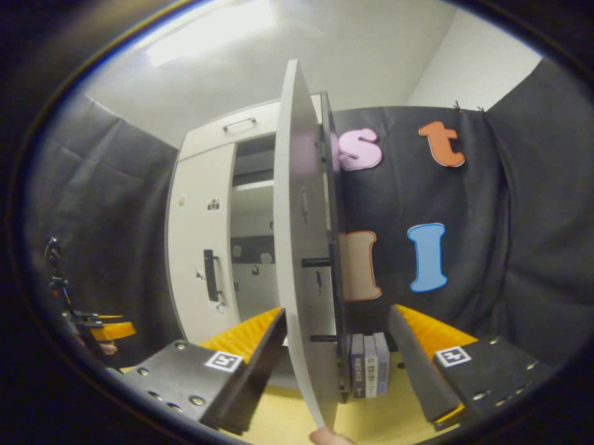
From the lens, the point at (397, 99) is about 170.1 cm away.
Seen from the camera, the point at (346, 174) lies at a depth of 75.7 cm.
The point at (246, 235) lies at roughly 78.9 cm from the camera.
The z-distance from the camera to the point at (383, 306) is 66.3 cm.
